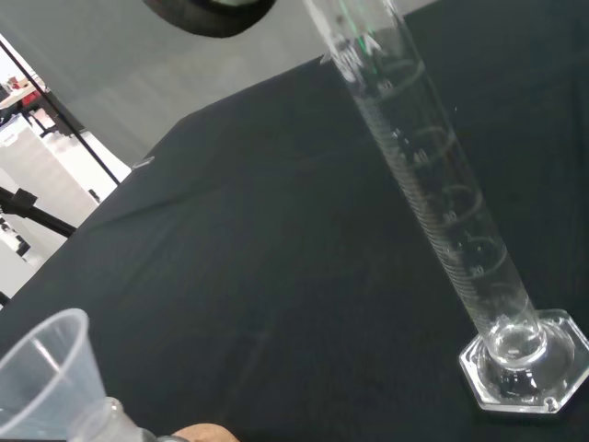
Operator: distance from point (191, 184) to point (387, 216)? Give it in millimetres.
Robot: ~372 mm.
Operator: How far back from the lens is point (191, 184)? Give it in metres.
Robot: ~0.739 m.
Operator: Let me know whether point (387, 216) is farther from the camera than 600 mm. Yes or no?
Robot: No.
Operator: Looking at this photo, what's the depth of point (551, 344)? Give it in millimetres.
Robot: ~259 mm.
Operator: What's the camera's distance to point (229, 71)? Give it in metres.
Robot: ~1.641 m.
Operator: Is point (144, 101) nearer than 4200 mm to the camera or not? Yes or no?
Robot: Yes.
